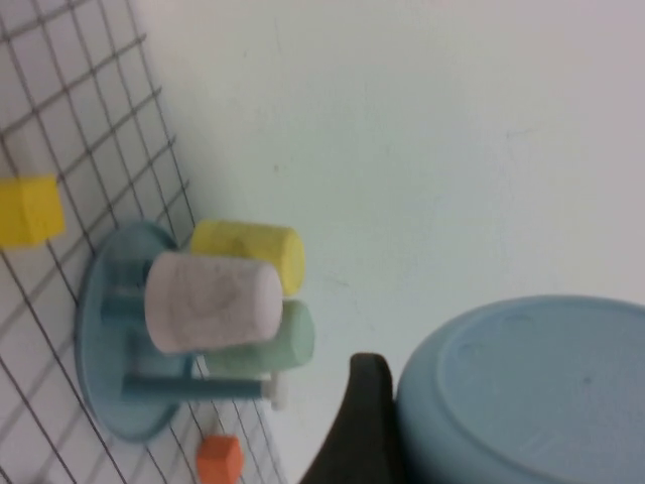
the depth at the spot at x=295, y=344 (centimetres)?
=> 54 cm.
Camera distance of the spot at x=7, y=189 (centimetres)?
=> 38 cm.
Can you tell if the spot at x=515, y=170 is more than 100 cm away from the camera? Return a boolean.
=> False
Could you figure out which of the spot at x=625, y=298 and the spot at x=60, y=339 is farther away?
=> The spot at x=625, y=298.
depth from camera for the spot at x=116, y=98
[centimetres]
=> 56 cm.
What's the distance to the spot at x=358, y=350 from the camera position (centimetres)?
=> 78 cm.
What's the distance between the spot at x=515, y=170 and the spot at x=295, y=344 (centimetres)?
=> 28 cm.
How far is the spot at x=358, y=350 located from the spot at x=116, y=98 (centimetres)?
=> 42 cm.
